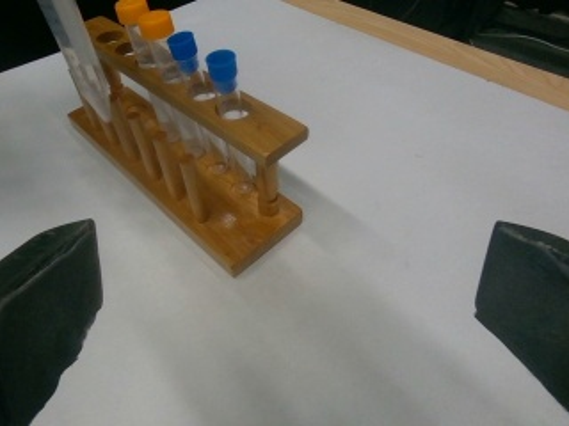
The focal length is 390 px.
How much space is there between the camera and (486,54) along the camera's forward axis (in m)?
0.486

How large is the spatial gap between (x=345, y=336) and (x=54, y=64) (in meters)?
0.453

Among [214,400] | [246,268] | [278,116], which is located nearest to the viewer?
[214,400]

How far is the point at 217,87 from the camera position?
0.693 feet

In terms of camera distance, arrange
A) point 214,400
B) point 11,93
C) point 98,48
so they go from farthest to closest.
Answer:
point 11,93, point 98,48, point 214,400

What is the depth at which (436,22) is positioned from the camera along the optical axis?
1475mm

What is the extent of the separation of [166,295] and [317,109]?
0.756ft

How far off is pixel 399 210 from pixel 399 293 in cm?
7.1

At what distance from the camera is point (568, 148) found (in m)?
0.342

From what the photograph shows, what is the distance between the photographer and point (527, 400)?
0.692ft

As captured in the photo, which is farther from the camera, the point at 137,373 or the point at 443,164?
the point at 443,164

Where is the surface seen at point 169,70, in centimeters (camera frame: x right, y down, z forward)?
(-7.5, -9.4, 24.7)

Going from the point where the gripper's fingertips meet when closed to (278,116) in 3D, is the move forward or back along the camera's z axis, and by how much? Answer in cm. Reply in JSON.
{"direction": "forward", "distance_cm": 11.5}

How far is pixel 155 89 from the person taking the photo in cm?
25.3

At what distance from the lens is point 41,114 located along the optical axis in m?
0.374

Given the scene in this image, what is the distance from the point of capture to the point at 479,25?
1634 millimetres

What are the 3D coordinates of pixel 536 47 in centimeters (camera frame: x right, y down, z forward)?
(101.7, -67.7, 166.3)

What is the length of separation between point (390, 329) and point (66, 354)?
199 millimetres

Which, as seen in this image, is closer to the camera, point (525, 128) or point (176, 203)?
point (176, 203)

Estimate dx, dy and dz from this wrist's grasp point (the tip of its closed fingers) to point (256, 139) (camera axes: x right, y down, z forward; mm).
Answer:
(-14, -47, 102)

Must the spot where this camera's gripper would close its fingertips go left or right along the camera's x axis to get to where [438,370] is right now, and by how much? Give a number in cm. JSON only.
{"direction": "right", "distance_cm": 8.5}

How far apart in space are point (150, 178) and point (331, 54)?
0.887 feet

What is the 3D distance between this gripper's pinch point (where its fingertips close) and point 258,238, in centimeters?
14.5

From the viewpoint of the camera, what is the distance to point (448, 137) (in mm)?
350

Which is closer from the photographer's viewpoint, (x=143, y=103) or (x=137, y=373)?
(x=137, y=373)

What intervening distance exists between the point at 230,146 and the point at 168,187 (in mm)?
60

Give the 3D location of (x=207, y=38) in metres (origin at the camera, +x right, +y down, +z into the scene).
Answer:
(-0.097, -0.220, 0.476)
